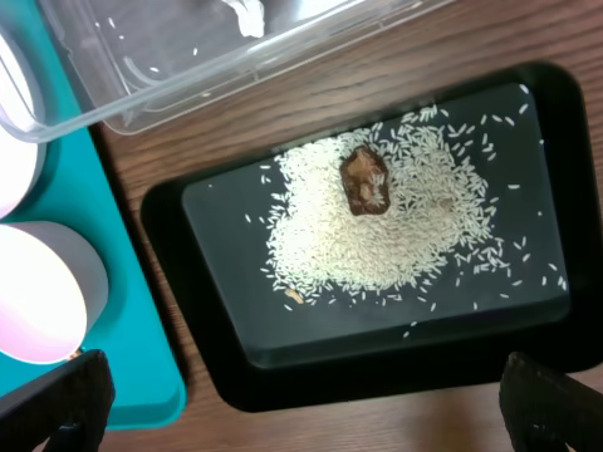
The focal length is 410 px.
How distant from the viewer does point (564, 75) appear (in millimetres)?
203

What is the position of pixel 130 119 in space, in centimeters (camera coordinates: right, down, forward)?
(-12.4, -7.7, 29.4)

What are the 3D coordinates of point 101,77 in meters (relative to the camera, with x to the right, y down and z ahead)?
(-0.141, -0.105, 0.286)

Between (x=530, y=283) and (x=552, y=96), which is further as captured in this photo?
(x=530, y=283)

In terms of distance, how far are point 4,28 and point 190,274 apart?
0.212 m

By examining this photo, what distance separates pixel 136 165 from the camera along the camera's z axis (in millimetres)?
312

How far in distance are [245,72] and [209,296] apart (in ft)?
0.562

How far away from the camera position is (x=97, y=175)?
0.306 meters

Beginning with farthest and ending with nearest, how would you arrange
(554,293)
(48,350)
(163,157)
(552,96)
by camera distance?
(48,350), (163,157), (554,293), (552,96)

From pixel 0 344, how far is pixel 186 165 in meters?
0.215

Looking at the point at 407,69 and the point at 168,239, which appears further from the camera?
the point at 168,239

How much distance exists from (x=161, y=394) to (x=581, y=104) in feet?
1.281

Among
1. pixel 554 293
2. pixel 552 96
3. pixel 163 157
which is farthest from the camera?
pixel 163 157

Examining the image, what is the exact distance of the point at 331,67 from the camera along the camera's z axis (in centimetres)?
26.0

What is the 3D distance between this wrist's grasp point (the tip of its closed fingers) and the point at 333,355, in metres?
0.241

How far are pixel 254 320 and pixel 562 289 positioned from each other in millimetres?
224

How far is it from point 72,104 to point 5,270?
0.490 ft

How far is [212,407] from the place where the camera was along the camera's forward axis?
0.375m

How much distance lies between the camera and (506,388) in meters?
0.092

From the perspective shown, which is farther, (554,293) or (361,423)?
(361,423)

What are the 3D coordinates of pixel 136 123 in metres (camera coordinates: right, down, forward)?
(-0.119, -0.074, 0.293)

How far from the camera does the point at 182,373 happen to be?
1.206ft

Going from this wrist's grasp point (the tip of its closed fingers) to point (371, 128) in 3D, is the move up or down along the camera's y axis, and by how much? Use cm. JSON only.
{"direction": "up", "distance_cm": 9.8}

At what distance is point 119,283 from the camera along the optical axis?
0.347 m

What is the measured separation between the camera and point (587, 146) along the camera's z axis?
20.9cm

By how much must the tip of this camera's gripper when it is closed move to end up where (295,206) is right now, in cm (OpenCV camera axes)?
(-0.4, -4.8, 19.6)

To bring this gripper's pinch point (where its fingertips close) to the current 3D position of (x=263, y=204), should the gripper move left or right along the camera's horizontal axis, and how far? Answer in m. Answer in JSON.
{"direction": "left", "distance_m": 0.028}
